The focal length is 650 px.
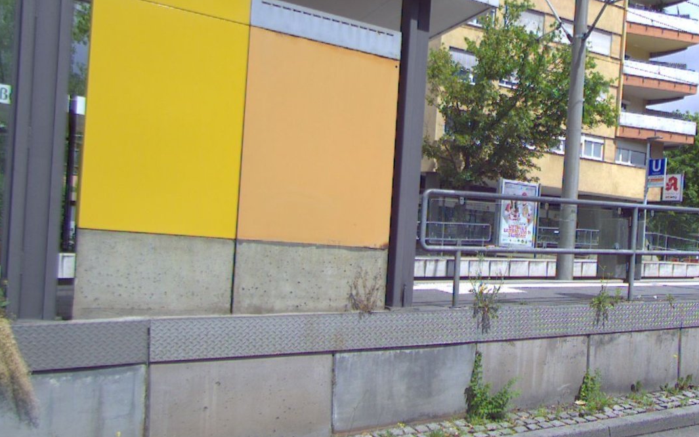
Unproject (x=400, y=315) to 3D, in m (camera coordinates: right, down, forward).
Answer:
(0.38, 0.70, 4.80)

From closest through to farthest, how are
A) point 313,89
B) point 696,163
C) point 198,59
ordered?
point 198,59
point 313,89
point 696,163

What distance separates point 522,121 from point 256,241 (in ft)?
80.0

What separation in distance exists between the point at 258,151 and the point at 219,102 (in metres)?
0.38

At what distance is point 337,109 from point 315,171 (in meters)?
0.46

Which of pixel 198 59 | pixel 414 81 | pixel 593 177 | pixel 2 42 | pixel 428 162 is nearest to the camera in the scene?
pixel 2 42

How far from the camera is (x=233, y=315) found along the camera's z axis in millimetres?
4326

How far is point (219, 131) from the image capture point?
4365 millimetres

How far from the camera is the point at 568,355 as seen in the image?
5398mm

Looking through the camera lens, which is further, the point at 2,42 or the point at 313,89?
the point at 313,89

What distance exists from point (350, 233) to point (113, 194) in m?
1.53

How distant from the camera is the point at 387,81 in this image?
4817mm

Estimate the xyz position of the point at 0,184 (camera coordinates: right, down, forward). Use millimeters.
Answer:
(-1899, -171, 3930)

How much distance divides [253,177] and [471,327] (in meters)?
1.98

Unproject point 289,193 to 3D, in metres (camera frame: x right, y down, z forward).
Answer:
(-0.40, -0.16, 4.52)

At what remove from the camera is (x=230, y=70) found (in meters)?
4.37

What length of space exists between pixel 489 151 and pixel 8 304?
24.2 m

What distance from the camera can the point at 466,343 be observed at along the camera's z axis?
4.99 m

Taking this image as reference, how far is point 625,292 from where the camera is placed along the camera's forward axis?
582 centimetres

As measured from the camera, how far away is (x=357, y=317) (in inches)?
183

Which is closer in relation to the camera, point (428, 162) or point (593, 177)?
point (428, 162)

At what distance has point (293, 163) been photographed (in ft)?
14.9

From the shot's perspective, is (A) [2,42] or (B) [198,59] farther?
(B) [198,59]
